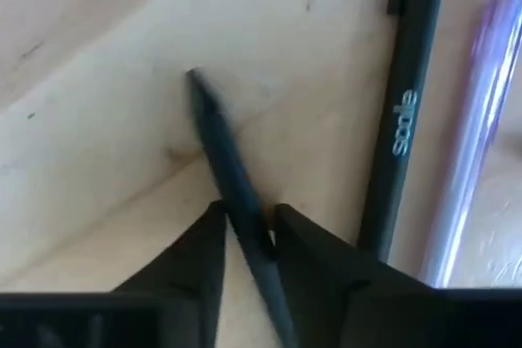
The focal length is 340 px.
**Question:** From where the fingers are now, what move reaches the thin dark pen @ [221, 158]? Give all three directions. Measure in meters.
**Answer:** 0.011 m left, 0.028 m up and 0.018 m back, relative to the hand.

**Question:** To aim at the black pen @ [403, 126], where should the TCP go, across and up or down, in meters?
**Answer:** Jog 0.032 m right and 0.036 m up.

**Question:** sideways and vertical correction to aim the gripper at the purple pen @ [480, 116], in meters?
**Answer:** 0.051 m right and 0.039 m up in the tool frame.

